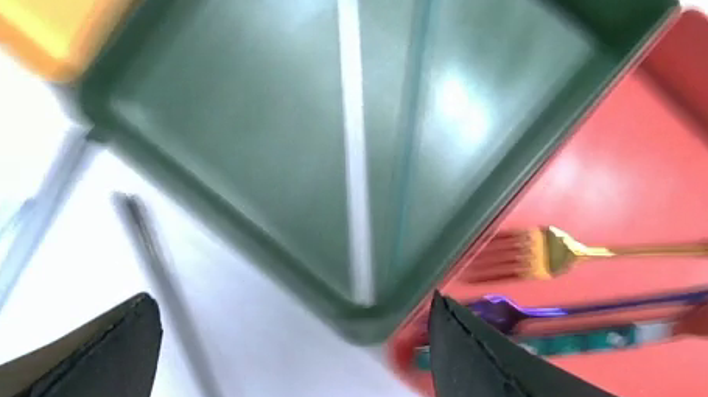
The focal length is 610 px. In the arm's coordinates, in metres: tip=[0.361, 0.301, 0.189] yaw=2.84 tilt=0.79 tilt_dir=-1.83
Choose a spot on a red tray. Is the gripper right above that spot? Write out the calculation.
Red tray: at (694, 151)
Spot straight below the gripper: (322, 238)
Offset right in the image ≈ 0.193 m
Offset up in the image ≈ 0.046 m
Image right, in the arm's axes = (cos(yaw), sin(yaw)) = (cos(2.84), sin(2.84)) = (-0.955, 0.297)
Image up, in the arm's axes = (-sin(yaw), cos(yaw)) = (-0.297, -0.955)
Move = offset right × image right + offset up × image up = 0.193 × (-0.955, 0.297) + 0.046 × (-0.297, -0.955) = (-0.198, 0.013) m
Goal = tip + move = (0.361, 0.301) + (-0.198, 0.013) = (0.163, 0.314) m
Distance to move = √((-0.198)² + 0.013²) = 0.198 m
Lined up (within 0.02 m)? 0.198 ≥ 0.02, so no
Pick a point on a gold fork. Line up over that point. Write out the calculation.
Gold fork: at (542, 252)
Spot straight below the gripper: (322, 238)
Offset right in the image ≈ 0.115 m
Offset up in the image ≈ -0.007 m
Image right, in the arm's axes = (cos(yaw), sin(yaw)) = (cos(2.84), sin(2.84)) = (-0.955, 0.297)
Image up, in the arm's axes = (-sin(yaw), cos(yaw)) = (-0.297, -0.955)
Move = offset right × image right + offset up × image up = 0.115 × (-0.955, 0.297) + (-0.007) × (-0.297, -0.955) = (-0.108, 0.041) m
Goal = tip + move = (0.361, 0.301) + (-0.108, 0.041) = (0.253, 0.342) m
Distance to move = √((-0.108)² + 0.041²) = 0.116 m
Lined up already (within 0.02 m)? 0.116 ≥ 0.02, so no
